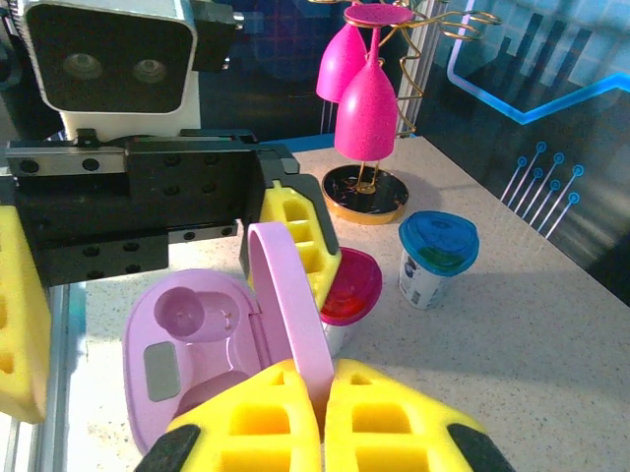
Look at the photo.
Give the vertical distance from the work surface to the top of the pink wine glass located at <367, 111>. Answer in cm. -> roughly 31.0 cm
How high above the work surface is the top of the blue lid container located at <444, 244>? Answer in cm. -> roughly 10.8 cm
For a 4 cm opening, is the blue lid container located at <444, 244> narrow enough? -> no
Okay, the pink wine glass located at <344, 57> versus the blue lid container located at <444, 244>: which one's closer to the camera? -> the blue lid container
